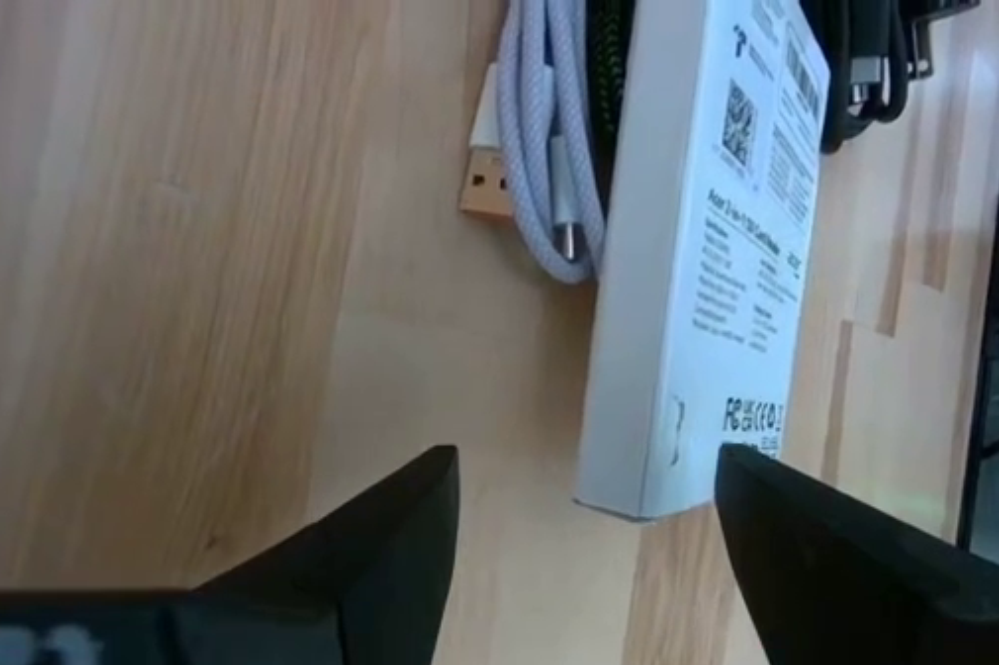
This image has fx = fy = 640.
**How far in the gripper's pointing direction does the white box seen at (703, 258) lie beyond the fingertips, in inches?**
0.8

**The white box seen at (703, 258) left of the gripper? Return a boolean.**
false

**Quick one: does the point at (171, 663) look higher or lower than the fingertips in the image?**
lower

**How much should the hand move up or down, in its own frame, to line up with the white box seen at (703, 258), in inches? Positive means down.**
-1.3

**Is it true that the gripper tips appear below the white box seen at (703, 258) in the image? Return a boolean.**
true

